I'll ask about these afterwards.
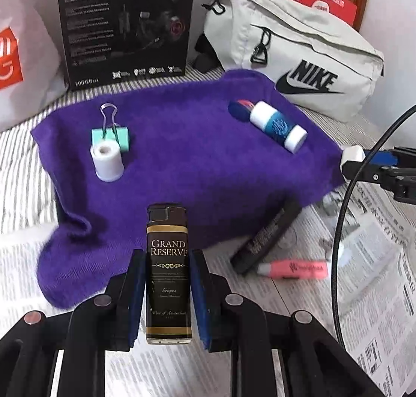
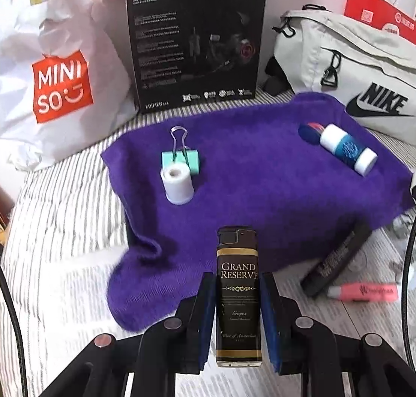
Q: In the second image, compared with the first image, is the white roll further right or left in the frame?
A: right
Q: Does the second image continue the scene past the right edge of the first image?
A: no
